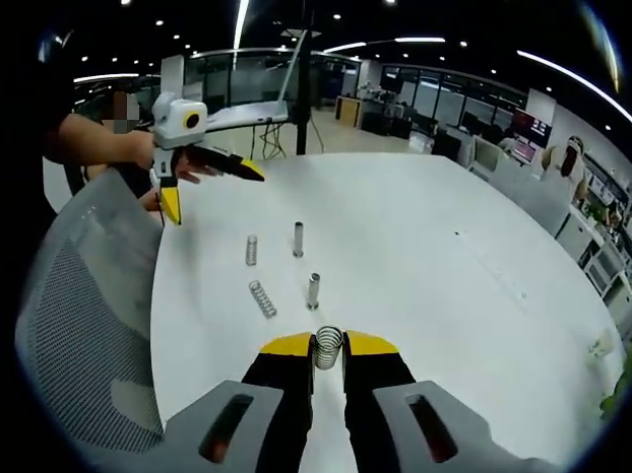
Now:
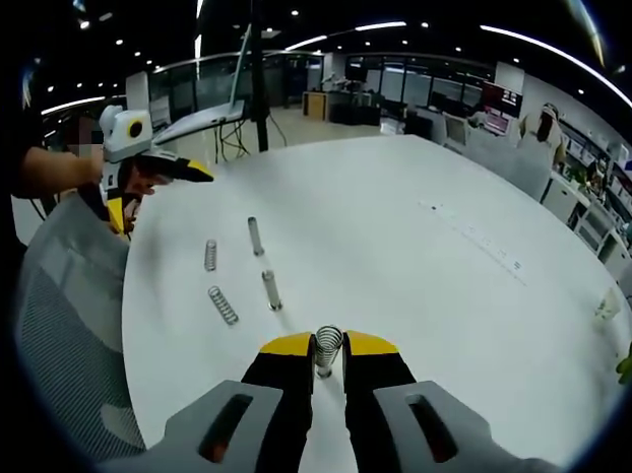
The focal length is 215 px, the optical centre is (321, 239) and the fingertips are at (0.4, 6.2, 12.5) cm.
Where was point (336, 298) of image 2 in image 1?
[365, 304]
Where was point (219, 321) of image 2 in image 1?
[258, 313]
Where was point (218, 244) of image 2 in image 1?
[259, 240]
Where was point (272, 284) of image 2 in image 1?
[316, 286]
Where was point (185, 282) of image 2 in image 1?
[225, 273]
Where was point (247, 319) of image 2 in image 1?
[283, 314]
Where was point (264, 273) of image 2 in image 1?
[312, 275]
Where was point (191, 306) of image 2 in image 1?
[229, 296]
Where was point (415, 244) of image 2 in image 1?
[437, 265]
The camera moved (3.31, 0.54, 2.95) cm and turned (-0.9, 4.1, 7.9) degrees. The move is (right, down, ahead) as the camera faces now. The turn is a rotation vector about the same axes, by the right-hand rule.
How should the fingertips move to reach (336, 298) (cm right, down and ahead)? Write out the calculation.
In image 1: (365, 304)
Lens distortion: too large to triangulate
Depth ≈ 24.1 cm
Right of the camera ≈ 1.7 cm
Down from the camera ≈ 6.9 cm
Offset = (right, down, depth) − fingertips = (1.7, 6.9, 24.1) − (0.4, 6.2, 12.5) = (1.3, 0.7, 11.6) cm
Between the fingers? no
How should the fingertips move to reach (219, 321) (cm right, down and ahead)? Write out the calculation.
In image 1: (258, 313)
Lens distortion: too large to triangulate
Depth ≈ 21.0 cm
Right of the camera ≈ -11.5 cm
Down from the camera ≈ 9.2 cm
Offset = (right, down, depth) − fingertips = (-11.5, 9.2, 21.0) − (0.4, 6.2, 12.5) = (-11.9, 3.0, 8.5) cm
Between the fingers? no
